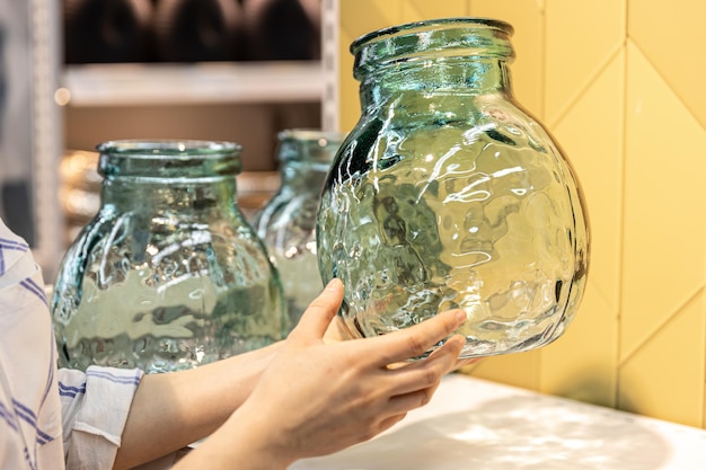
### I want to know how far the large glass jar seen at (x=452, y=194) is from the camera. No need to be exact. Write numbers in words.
one hundred five centimetres

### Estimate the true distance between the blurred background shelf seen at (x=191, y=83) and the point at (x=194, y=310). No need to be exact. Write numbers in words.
one hundred forty-five centimetres

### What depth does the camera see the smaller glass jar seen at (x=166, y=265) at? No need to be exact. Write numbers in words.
one hundred twenty-four centimetres

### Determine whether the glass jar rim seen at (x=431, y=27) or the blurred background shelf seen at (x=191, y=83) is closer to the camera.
the glass jar rim

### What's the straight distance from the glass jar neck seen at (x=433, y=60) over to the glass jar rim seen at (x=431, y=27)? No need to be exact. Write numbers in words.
three centimetres

